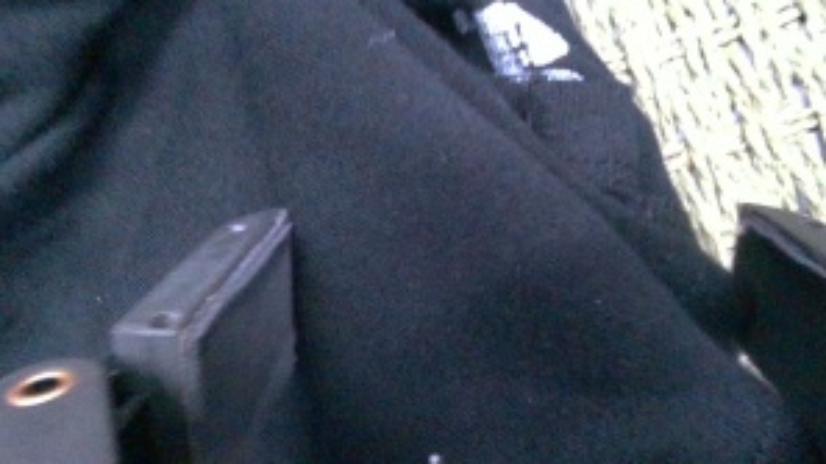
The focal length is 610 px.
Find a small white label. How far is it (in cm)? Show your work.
Position in the image: (521, 43)
Opposite edges: (504, 1), (541, 76)
Size in pixels = √((541 - 504)² + (76 - 1)²) = 84 px
True size ≈ 1.5 cm
Depth = focal length × true size / size in pixels = 610 × 1.5 / 84 = 10.9 cm
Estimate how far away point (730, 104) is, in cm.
13.0
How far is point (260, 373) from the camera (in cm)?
8.2
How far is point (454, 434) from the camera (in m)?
0.09
